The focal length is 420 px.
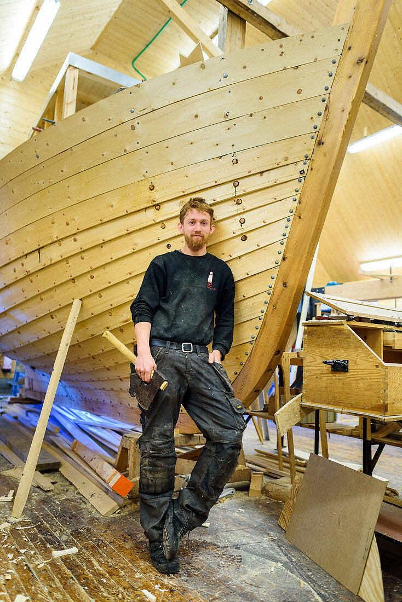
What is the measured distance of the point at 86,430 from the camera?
378 cm

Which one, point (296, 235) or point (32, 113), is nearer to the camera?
point (296, 235)

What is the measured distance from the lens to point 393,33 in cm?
539

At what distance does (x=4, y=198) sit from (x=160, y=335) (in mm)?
2011

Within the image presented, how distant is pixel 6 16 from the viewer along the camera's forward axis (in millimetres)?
4871

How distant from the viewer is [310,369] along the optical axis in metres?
1.83

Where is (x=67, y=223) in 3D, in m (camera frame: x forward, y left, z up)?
(2.55, 0.81, 0.48)

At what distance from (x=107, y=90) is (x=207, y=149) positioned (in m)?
2.03

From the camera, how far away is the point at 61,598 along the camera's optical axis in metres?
1.36

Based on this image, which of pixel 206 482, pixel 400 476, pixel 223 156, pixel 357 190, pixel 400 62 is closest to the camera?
pixel 206 482

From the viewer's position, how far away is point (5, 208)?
3078 millimetres

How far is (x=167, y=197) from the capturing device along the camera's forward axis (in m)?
2.14

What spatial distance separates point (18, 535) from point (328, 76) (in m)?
2.42

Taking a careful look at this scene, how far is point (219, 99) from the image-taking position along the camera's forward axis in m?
2.01

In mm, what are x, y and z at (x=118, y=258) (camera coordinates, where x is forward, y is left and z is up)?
(2336, 461, 241)

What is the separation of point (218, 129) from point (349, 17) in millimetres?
730

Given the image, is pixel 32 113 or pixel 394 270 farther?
pixel 394 270

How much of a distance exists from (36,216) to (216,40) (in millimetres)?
4787

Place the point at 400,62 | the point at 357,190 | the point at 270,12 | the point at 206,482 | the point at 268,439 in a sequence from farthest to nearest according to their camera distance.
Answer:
the point at 357,190, the point at 400,62, the point at 268,439, the point at 270,12, the point at 206,482

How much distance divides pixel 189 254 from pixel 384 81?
18.1 feet

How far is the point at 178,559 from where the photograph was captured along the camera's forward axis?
1627mm

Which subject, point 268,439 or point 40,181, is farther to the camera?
point 268,439

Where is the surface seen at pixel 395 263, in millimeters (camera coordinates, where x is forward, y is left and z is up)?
(8047, -3742, 723)
